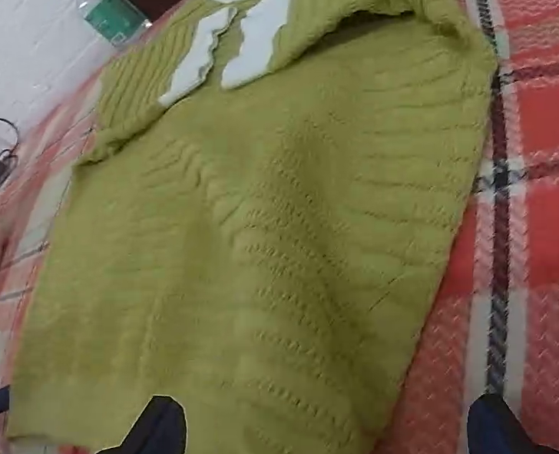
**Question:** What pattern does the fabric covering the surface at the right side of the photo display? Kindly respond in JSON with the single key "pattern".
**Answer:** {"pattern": "plaid"}

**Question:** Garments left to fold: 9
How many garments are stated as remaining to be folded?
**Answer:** 9 garments

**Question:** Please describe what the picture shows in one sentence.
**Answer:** A yellowish-green ribbed knitted garment with white trim lies spread on a red, white and black checked cloth, with part of a bottle near a white wall and the dark tips of a gripper at the lower edge.

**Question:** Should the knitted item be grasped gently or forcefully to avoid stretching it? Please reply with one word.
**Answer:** Gently

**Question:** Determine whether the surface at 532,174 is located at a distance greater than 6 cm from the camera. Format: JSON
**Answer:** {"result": true}

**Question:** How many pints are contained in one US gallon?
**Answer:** Eight pints

